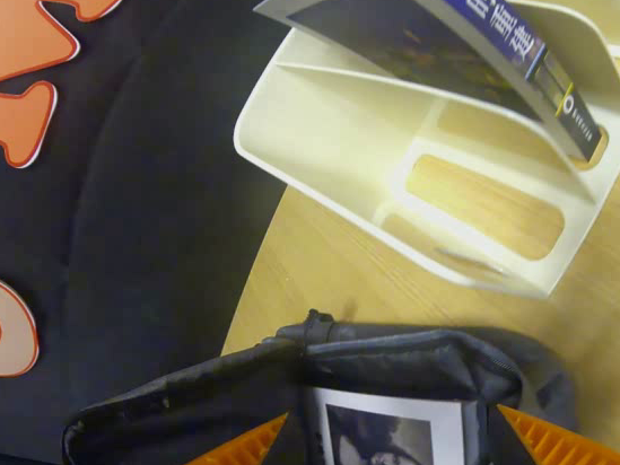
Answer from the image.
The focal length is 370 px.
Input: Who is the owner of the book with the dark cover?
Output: The photo does not show this.
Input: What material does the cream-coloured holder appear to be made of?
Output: The holder appears to be made of plastic.
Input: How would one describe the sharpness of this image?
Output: The image is somewhat soft and blurry, with little fine detail.
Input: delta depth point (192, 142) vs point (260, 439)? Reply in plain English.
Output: The gap is 39.3 cm.
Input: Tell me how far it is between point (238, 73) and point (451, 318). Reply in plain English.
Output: 47.0 cm or so.
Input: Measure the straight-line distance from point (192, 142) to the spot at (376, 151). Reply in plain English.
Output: My estimate is 28.8 cm.
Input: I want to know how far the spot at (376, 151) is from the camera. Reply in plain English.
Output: Roughly 37.2 cm.
